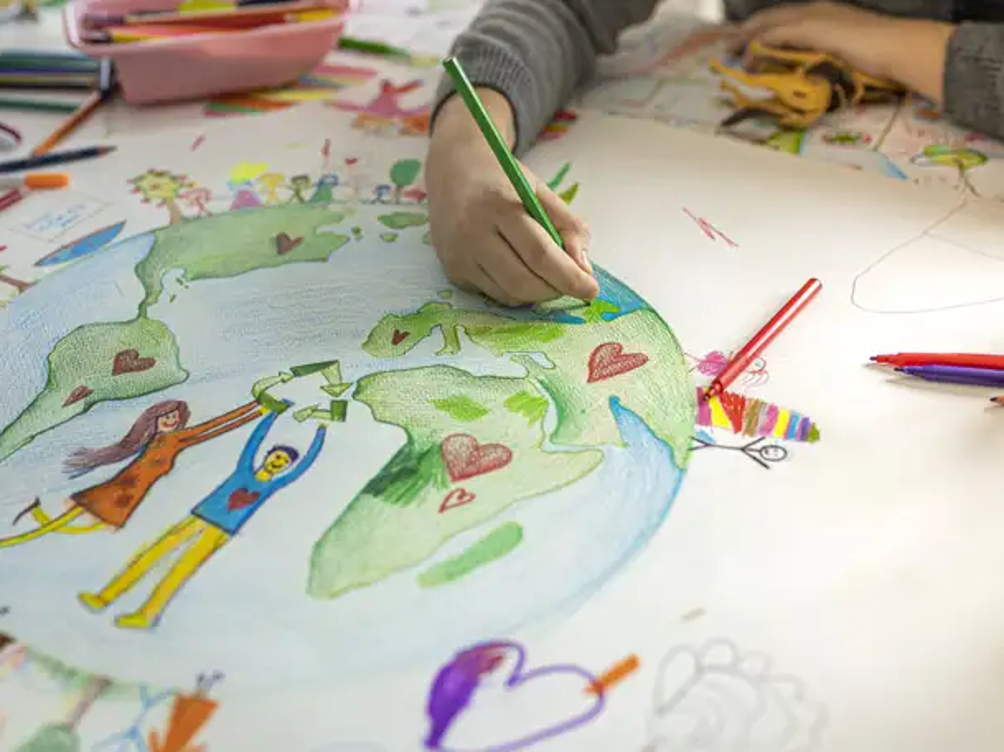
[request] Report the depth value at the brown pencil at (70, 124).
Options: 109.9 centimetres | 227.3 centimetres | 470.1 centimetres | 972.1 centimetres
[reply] 109.9 centimetres
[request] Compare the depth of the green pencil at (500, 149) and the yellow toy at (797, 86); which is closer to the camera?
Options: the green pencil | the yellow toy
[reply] the green pencil
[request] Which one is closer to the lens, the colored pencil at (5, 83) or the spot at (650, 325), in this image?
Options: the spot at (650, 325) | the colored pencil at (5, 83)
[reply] the spot at (650, 325)
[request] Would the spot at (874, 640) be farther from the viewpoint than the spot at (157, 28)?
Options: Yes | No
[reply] No
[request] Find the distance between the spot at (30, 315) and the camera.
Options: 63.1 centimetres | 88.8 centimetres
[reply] 88.8 centimetres
